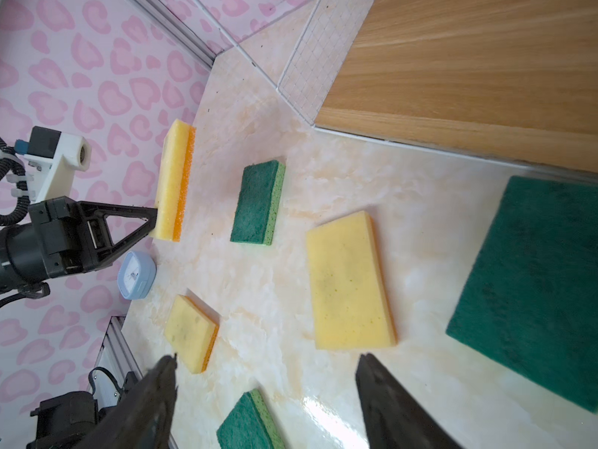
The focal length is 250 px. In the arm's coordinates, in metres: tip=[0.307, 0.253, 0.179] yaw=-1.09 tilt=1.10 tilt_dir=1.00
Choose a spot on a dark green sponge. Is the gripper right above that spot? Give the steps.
Dark green sponge: at (548, 287)
Spot straight below the gripper: (405, 355)
Offset right in the picture: about 0.094 m
Offset up in the picture: about 0.037 m
Picture right, in the arm's axes = (cos(yaw), sin(yaw)) = (cos(-1.09), sin(-1.09)) = (0.462, -0.887)
Picture up, in the arm's axes = (-sin(yaw), cos(yaw)) = (0.887, 0.462)
Move = offset right * picture right + offset up * picture up = 0.094 * (0.462, -0.887) + 0.037 * (0.887, 0.462) = (0.076, -0.066) m
New position = tip + move = (0.307, 0.253) + (0.076, -0.066) = (0.383, 0.187) m
Length of the move = sqrt(0.076^2 + (-0.066)^2) = 0.101 m
Lined up (within 0.02 m)? 0.101 >= 0.02, so no
